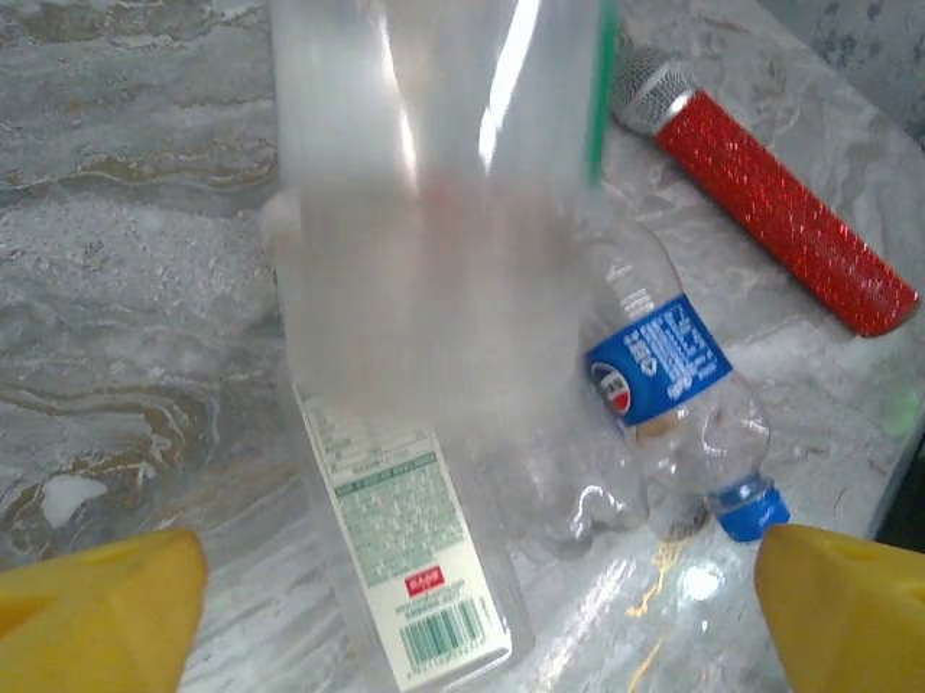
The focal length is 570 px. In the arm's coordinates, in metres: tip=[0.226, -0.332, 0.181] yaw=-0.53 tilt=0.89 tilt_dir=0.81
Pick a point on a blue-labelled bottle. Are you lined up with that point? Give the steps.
Blue-labelled bottle: pixel (691, 417)
Where the gripper would land if it went straight down: (392, 576)
Offset right in the picture ≈ 0.127 m
Offset up in the picture ≈ 0.065 m
Picture right, in the arm's axes = (cos(yaw), sin(yaw)) = (cos(-0.53), sin(-0.53)) = (0.863, -0.506)
Picture up, in the arm's axes = (-sin(yaw), cos(yaw)) = (0.506, 0.863)
Move = offset right × picture right + offset up × picture up = 0.127 × (0.863, -0.506) + 0.065 × (0.506, 0.863) = (0.142, -0.008) m
Goal = tip + move = (0.226, -0.332) + (0.142, -0.008) = (0.368, -0.340) m
Length of the move = √(0.142² + (-0.008)²) = 0.142 m
Lined up (within 0.02 m)? 0.142 ≥ 0.02, so no
